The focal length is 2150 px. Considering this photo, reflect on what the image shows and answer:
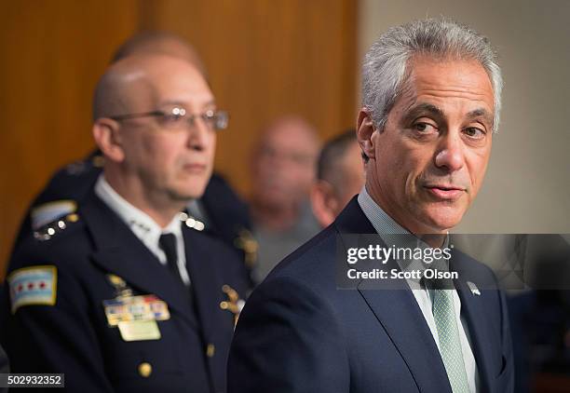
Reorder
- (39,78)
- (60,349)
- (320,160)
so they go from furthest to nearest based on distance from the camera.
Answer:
(39,78) > (320,160) > (60,349)

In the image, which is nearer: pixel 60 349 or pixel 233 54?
pixel 60 349

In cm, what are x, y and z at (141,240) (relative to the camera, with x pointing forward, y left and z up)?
(469, 31, -10)

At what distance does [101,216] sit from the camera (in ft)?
15.5

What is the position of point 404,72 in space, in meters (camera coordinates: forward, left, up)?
(3.14, -0.17, 0.18)

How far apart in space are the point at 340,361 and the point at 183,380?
4.69 feet

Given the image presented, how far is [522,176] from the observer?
355 cm

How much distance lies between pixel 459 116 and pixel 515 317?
1.66 metres

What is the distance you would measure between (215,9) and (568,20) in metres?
5.49

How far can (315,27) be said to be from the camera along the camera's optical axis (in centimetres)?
862

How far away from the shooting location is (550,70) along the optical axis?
144 inches

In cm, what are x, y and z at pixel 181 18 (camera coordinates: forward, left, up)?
(891, 43, 74)

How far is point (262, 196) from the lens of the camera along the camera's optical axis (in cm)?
886

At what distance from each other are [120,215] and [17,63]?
330 centimetres

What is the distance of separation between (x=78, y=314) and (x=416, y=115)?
4.62 feet

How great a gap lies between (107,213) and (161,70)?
13.3 inches

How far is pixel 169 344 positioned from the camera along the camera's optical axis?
4477 millimetres

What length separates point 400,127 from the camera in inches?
124

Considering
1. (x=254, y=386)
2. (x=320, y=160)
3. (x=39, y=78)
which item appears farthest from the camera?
(x=39, y=78)

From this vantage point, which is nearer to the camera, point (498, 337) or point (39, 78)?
point (498, 337)

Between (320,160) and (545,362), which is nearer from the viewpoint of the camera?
(545,362)

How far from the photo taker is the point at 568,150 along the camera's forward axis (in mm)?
3580

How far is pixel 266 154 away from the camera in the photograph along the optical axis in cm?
909
